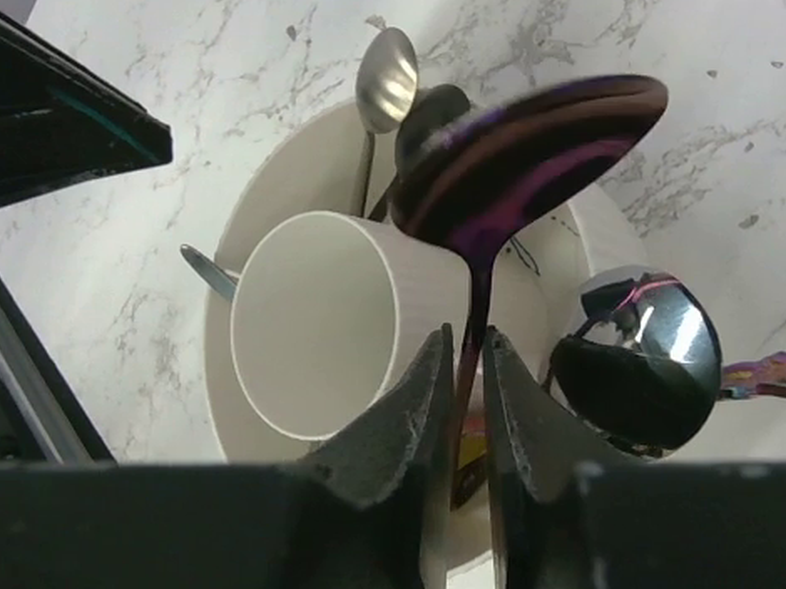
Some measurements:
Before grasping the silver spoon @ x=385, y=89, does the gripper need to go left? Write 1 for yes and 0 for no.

1

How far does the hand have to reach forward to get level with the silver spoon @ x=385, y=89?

around 0.083 meters

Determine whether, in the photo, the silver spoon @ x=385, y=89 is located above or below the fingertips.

above

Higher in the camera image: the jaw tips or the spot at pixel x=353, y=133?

the spot at pixel x=353, y=133

